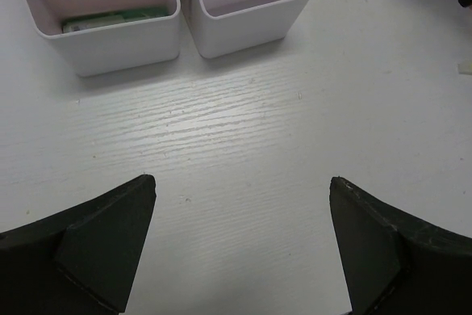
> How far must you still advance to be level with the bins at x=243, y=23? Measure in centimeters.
15.1 cm
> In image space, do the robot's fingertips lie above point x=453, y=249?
yes
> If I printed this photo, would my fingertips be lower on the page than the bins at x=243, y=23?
yes
